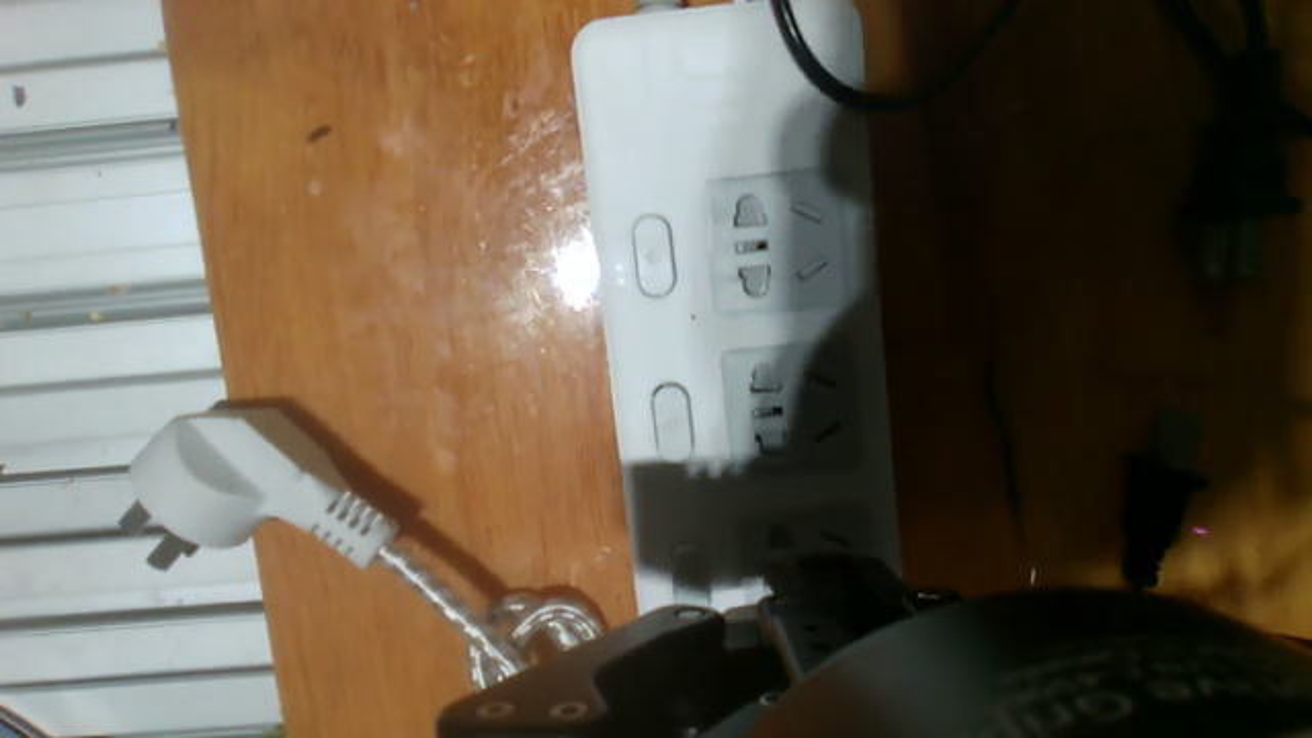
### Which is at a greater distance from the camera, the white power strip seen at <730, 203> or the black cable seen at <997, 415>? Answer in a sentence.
Between the white power strip seen at <730, 203> and the black cable seen at <997, 415>, the object deeper in the scene is the black cable.

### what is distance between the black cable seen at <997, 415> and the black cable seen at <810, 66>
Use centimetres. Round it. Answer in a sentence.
The real-world distance between the black cable seen at <997, 415> and the black cable seen at <810, 66> is approximately 11 centimetres.

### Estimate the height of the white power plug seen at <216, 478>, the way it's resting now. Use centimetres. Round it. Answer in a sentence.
The white power plug seen at <216, 478> stands 4 centimetres high.

